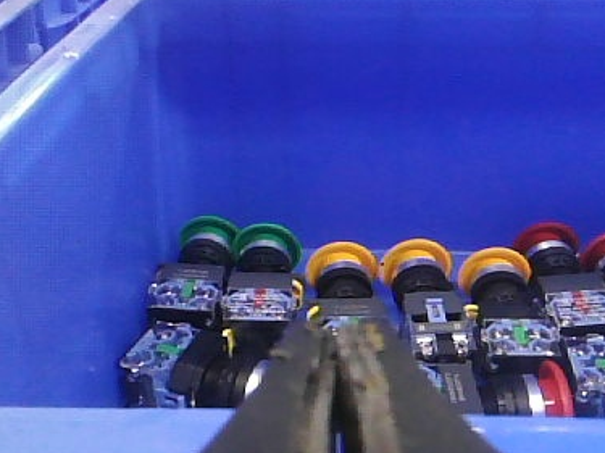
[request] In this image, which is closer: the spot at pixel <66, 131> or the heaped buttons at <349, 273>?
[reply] The spot at pixel <66, 131>.
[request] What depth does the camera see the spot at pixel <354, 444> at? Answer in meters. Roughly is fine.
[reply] 0.10 meters.
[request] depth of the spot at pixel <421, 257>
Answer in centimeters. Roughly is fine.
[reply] 40 centimeters.
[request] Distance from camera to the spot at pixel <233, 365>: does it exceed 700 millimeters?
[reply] No.
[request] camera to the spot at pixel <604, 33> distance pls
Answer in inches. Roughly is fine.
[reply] 15 inches.
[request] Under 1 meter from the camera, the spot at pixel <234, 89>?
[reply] Yes.
